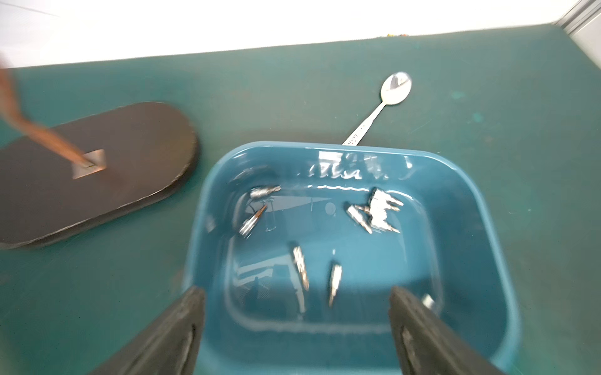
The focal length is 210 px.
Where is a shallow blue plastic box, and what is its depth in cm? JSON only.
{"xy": [274, 330], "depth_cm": 19.1}
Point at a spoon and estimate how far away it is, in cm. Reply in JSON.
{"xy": [395, 90], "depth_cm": 29.5}
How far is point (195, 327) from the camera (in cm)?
8.9
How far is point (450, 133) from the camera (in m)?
0.29
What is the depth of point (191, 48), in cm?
30.6
